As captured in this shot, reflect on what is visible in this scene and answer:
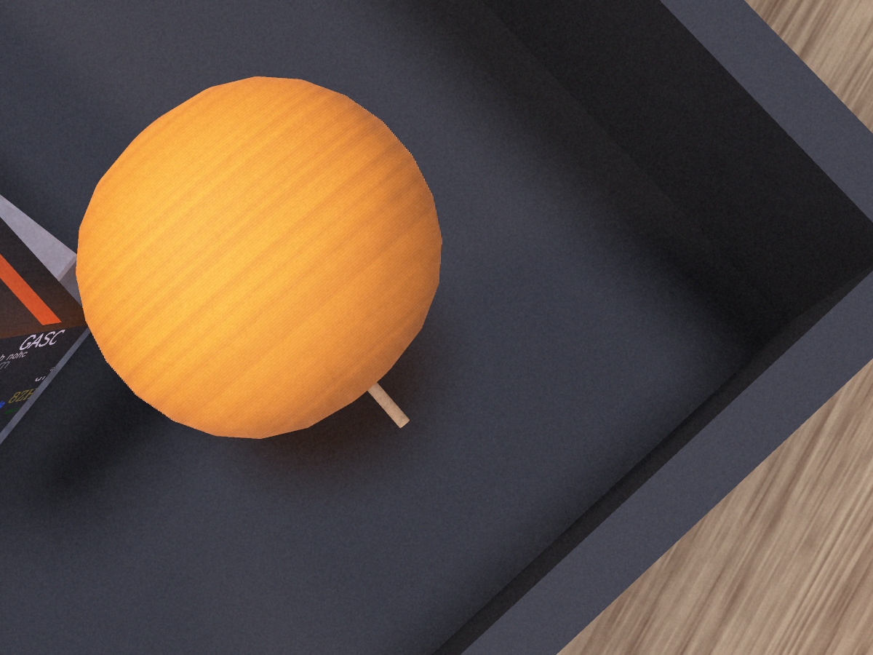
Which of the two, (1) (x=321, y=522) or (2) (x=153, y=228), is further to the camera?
(1) (x=321, y=522)

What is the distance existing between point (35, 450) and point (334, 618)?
85mm

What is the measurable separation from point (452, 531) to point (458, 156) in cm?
9.4

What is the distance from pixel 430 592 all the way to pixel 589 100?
12.7cm

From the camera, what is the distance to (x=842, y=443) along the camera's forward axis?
485 millimetres

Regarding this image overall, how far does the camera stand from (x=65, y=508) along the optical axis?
1.575 feet

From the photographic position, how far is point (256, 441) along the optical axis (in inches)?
18.98

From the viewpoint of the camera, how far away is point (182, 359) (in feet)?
1.17

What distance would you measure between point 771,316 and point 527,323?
0.06 metres

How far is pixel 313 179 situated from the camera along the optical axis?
351mm

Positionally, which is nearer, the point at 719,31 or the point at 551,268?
the point at 719,31

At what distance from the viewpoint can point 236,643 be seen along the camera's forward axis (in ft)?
1.56

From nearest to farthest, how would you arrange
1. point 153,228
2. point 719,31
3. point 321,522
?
point 153,228
point 719,31
point 321,522

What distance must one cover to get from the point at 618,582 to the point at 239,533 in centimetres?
14.3

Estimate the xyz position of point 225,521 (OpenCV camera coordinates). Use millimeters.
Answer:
(-52, 48, 480)

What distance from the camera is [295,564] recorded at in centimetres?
47.8

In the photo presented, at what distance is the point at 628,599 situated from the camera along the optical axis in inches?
18.91

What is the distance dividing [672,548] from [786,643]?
0.04m

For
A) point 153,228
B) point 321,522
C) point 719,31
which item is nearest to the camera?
point 153,228

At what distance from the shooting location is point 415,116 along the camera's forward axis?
0.49 metres

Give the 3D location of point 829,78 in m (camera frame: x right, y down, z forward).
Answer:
(0.100, -0.063, 0.496)

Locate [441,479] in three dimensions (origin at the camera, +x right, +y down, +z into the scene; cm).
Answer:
(0.1, 3.7, 48.1)
